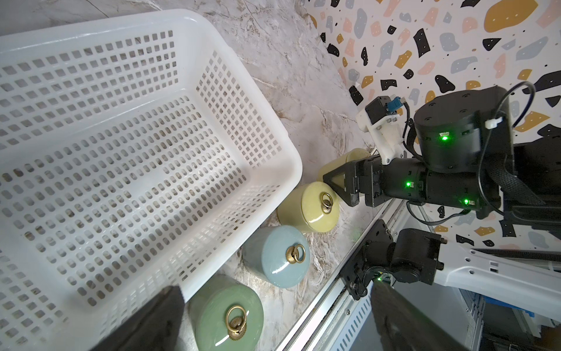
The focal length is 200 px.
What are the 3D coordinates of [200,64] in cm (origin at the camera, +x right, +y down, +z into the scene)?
(-11.1, -15.8, 28.3)

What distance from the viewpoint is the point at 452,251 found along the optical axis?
0.334 meters

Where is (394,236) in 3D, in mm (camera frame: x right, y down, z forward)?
(313, 138, 528)

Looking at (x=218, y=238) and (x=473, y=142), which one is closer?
(x=473, y=142)

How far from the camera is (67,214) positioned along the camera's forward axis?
234mm

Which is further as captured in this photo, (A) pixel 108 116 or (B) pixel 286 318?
(B) pixel 286 318

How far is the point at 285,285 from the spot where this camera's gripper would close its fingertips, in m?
0.188

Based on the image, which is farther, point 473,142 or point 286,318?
point 286,318

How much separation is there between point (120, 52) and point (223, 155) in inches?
6.83

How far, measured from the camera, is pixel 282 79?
452 mm

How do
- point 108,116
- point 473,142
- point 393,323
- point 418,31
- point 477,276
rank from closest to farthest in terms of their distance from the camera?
point 393,323 → point 473,142 → point 108,116 → point 477,276 → point 418,31

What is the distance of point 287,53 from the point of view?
1.562 ft

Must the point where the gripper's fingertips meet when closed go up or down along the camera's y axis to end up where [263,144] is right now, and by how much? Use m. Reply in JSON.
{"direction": "up", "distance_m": 0.103}

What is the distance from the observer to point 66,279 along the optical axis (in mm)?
223

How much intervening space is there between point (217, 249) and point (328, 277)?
0.912 ft

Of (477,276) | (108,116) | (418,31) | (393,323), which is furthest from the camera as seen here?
(418,31)

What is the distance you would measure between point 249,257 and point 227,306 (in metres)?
0.082

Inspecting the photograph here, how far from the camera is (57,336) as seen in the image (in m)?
0.212

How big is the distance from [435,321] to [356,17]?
0.827 metres

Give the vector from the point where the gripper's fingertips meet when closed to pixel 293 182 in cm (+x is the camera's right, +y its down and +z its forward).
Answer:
(2.3, -4.9, 18.6)

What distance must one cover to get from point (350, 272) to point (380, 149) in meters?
0.265

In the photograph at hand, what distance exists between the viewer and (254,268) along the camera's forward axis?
28.6 centimetres

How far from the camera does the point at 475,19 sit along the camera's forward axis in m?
0.395

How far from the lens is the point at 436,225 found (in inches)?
25.12

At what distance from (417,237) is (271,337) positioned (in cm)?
31.2

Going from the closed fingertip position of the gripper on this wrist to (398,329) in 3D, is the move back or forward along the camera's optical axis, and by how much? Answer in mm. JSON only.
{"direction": "back", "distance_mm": 21}

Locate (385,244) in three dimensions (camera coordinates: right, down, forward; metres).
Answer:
(0.235, 0.128, 0.426)
